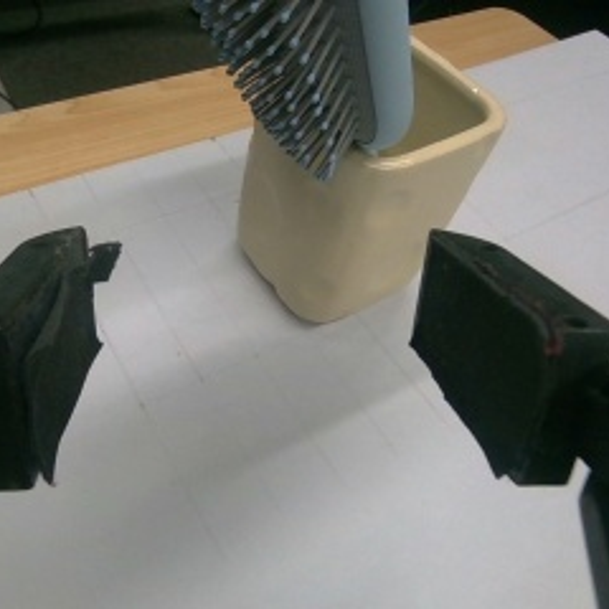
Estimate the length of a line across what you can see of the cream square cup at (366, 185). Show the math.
Physical size ≈ 13.1 cm
Opposite edges: (244, 251), (504, 113)
Apparent size = √((504 - 244)² + (251 - 113)²) = 294 px
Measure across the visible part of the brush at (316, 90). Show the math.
Physical size ≈ 5.0 cm
Opposite edges: (239, 90), (412, 90)
Apparent size = 412 - 239 = 173 px
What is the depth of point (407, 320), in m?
0.290
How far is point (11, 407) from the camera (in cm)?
7.6
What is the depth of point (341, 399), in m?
0.259
